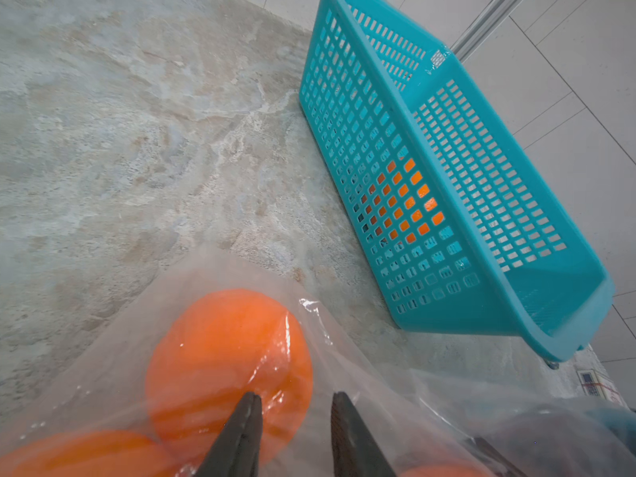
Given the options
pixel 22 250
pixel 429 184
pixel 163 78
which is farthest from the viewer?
pixel 163 78

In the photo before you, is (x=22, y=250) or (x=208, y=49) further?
(x=208, y=49)

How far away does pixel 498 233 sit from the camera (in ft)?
1.223

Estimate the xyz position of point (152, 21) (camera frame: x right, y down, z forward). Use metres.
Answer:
(-0.159, -0.194, 0.250)

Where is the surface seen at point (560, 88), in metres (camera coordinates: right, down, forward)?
(0.442, -0.257, 0.546)

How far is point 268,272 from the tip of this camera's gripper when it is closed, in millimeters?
111

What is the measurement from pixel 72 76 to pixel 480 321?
0.318 metres

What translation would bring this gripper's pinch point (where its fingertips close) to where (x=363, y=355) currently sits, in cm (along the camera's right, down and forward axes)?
(4.3, 3.1, 11.5)

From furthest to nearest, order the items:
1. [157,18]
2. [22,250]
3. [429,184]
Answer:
[157,18]
[429,184]
[22,250]

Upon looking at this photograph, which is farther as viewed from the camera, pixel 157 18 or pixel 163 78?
pixel 157 18

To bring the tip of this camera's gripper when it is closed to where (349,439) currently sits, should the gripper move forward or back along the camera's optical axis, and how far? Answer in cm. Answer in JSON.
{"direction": "back", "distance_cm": 2.4}

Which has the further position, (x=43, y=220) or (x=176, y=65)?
(x=176, y=65)

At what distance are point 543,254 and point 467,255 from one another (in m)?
0.236

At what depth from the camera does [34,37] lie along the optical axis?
17.6 centimetres

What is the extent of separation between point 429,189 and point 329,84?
0.150 m

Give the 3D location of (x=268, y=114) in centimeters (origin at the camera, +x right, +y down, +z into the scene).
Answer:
(-5.4, -12.1, 28.2)

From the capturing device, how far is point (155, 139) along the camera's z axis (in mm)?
193

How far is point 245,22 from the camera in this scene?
0.343m

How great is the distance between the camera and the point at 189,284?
0.159 m

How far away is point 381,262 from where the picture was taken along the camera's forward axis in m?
0.243

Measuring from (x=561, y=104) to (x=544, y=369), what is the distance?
0.459 meters

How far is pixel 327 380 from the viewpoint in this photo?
0.177 m

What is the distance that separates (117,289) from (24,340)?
0.040 meters

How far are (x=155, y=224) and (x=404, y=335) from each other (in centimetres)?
21.8

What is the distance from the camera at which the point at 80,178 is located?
0.497ft

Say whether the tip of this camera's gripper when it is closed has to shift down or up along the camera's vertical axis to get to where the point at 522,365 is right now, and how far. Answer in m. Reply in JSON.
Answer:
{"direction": "down", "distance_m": 0.087}

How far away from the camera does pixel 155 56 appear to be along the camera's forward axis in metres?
0.231
